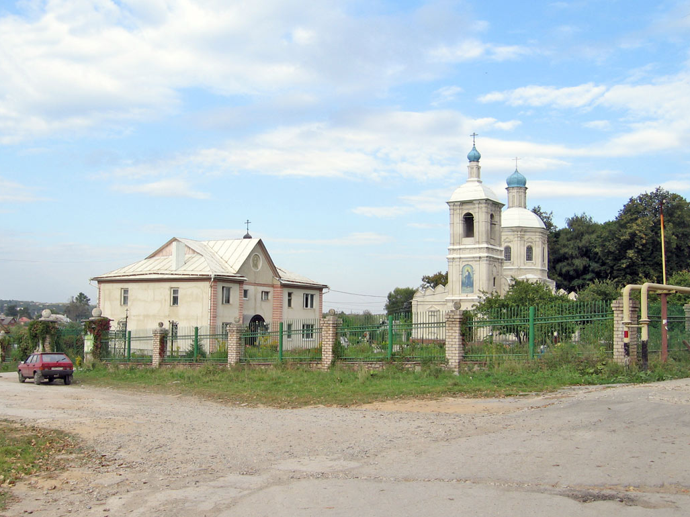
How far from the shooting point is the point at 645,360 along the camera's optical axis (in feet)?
55.5

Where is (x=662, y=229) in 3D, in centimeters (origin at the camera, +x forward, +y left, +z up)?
(4448, -2113, 194)

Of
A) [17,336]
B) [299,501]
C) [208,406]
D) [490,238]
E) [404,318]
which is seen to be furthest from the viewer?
[490,238]

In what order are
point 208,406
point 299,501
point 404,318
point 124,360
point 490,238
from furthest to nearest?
point 490,238, point 124,360, point 404,318, point 208,406, point 299,501

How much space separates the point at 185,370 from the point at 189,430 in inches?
548

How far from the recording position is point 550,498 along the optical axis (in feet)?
21.9

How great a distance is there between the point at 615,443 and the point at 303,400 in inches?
346

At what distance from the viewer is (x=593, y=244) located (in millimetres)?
66125

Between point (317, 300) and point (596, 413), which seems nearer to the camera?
point (596, 413)

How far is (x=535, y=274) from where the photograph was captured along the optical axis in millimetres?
64969

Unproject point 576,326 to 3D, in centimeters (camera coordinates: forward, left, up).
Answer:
(1860, -643, -190)

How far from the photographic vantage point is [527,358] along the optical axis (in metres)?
18.7

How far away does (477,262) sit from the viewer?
2273 inches

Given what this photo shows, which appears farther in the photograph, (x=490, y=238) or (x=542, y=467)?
(x=490, y=238)

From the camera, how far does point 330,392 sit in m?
17.3

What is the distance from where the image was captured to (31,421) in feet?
44.4

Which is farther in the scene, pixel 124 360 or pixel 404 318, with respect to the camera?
pixel 124 360

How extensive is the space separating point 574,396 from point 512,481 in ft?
23.8

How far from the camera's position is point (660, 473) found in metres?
7.46

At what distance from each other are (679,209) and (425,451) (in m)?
56.6

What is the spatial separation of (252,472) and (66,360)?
18553mm

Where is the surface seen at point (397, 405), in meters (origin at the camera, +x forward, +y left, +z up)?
(14.74, -1.16, -3.26)

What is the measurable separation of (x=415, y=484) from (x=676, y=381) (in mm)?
11093
